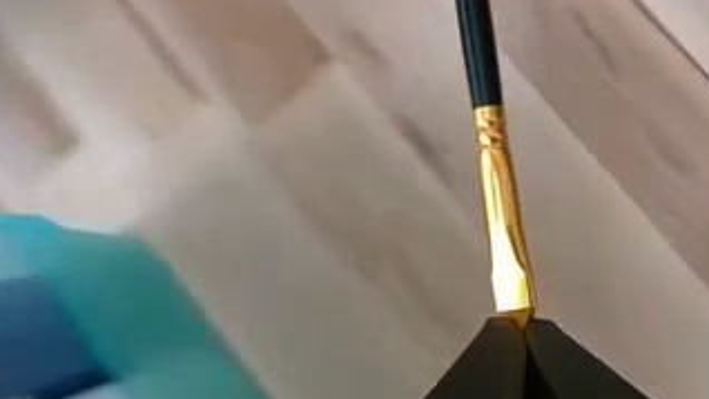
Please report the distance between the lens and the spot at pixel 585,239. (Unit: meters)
approximately 0.230 m
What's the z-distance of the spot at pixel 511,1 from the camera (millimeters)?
approximately 238 mm
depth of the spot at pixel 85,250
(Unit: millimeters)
approximately 237 mm
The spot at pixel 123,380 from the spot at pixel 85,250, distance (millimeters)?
approximately 50 mm
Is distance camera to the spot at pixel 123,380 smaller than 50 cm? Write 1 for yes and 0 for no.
1
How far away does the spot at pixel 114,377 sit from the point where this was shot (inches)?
approximately 8.9 in
